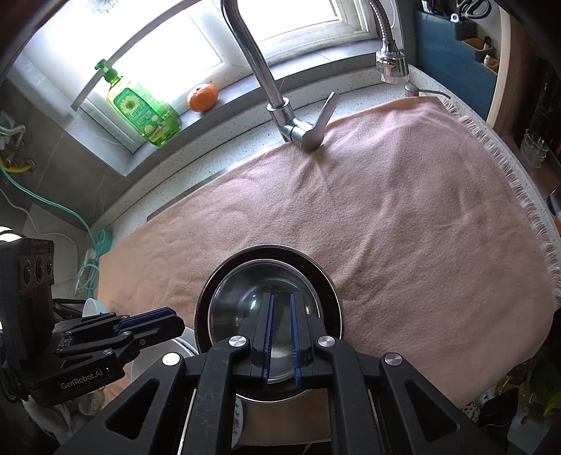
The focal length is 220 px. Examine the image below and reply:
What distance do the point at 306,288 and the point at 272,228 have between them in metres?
0.125

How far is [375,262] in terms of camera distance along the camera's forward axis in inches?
8.81

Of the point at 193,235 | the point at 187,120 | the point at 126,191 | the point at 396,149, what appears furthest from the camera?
the point at 126,191

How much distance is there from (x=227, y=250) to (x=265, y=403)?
0.208 m

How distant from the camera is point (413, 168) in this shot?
0.242m

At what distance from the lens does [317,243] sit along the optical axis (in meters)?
0.255

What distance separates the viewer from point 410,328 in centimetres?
18.6

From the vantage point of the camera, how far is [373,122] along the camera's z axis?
290mm

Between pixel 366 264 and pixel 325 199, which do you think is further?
pixel 325 199

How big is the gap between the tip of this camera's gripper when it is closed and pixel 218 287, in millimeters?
97

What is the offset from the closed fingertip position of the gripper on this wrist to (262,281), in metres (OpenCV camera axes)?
(-0.020, 0.000, 0.076)

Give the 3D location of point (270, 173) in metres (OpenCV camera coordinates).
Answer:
(-0.018, -0.110, 0.326)

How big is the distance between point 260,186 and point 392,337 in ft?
0.893

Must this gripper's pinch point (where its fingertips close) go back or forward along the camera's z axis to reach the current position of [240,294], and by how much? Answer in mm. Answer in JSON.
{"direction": "forward", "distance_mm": 80}

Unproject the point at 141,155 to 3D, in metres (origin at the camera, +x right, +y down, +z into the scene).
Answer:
(-0.388, -0.243, 0.470)

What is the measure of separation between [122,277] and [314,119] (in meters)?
0.535

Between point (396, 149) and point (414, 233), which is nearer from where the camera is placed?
point (414, 233)

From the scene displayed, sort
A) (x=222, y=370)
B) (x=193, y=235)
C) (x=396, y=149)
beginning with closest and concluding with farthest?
(x=222, y=370)
(x=396, y=149)
(x=193, y=235)

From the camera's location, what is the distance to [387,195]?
24.2cm

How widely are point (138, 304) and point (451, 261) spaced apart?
0.492 meters

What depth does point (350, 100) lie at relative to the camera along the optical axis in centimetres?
38.2

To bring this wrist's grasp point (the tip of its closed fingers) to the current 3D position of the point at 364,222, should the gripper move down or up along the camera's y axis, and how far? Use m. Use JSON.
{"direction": "up", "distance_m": 0.062}

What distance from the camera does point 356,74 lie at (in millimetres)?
355

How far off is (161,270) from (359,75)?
57.7 centimetres

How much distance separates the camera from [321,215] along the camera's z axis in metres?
0.269

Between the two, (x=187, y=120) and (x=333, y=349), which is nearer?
(x=333, y=349)

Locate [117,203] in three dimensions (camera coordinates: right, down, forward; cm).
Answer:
(-50.2, -12.2, 51.6)
